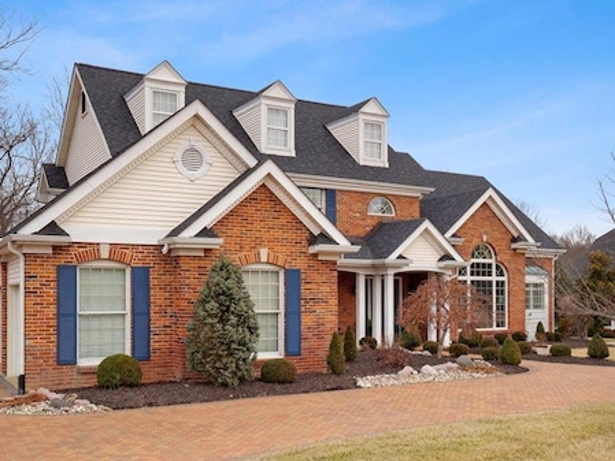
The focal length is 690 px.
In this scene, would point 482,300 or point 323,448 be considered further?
point 482,300

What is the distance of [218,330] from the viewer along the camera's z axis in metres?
14.3

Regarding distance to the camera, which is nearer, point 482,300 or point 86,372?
point 86,372

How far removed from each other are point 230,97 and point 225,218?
37.6 ft

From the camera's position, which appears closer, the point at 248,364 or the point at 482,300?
the point at 248,364

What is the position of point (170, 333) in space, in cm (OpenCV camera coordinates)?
(-307, 230, 1539)

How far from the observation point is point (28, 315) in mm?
13806

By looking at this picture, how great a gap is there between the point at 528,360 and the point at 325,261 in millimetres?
8718

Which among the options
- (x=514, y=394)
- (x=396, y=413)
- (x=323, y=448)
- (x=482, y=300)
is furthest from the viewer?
(x=482, y=300)

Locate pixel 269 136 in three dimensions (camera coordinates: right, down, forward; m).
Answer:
(-1.34, -3.31, 24.03)

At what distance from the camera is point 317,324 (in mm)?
16446

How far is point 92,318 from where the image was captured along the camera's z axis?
14.7 m

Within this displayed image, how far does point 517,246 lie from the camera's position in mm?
28232

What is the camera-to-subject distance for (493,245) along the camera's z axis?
91.3 feet

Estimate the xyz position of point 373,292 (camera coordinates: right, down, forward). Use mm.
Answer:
(2382, 2233, 24995)

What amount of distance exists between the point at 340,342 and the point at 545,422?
6386mm

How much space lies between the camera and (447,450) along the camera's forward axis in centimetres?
882

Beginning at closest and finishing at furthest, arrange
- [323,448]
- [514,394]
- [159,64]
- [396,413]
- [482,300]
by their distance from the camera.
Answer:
[323,448]
[396,413]
[514,394]
[159,64]
[482,300]

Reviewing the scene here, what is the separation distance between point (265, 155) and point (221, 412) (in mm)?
12803

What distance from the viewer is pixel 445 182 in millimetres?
33650

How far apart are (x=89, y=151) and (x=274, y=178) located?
7.05m

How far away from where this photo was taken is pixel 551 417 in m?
11.2

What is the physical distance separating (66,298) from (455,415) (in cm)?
810
